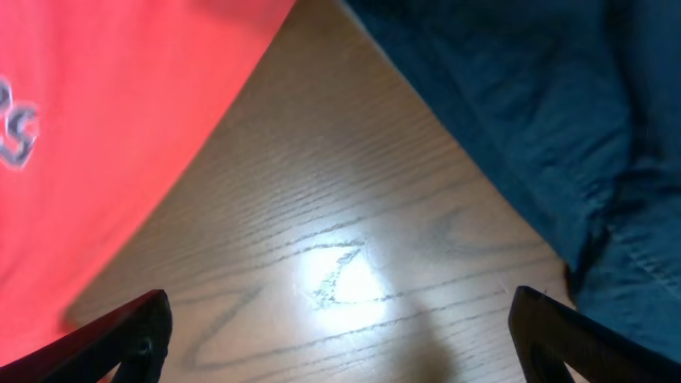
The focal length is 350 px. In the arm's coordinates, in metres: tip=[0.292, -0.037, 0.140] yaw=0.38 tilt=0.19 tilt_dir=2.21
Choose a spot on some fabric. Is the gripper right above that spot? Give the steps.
Fabric: at (126, 69)
Spot straight below the gripper: (349, 186)
Error right in the picture ≈ -0.150 m
Error up in the picture ≈ 0.078 m
Picture right, in the arm's axes = (cos(yaw), sin(yaw)) = (cos(0.38), sin(0.38)) = (0.929, 0.371)
Picture up, in the arm's axes = (-sin(yaw), cos(yaw)) = (-0.371, 0.929)
Move = error right × picture right + error up × picture up = -0.150 × (0.929, 0.371) + 0.078 × (-0.371, 0.929) = (-0.168, 0.017) m
Goal = tip + move = (0.292, -0.037) + (-0.168, 0.017) = (0.124, -0.020) m
Distance to move = √((-0.168)² + 0.017²) = 0.169 m
Lined up (within 0.02 m)? 0.169 ≥ 0.02, so no
